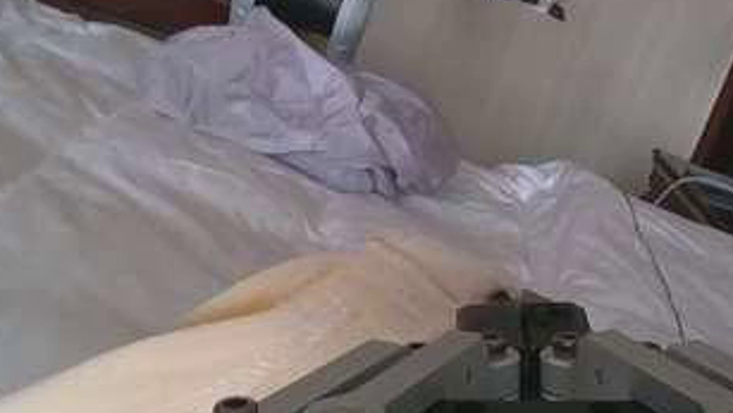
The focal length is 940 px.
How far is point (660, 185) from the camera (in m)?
2.343
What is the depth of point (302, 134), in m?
1.268
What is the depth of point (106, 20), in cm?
299.0
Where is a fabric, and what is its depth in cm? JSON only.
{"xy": [244, 84], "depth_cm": 130.5}
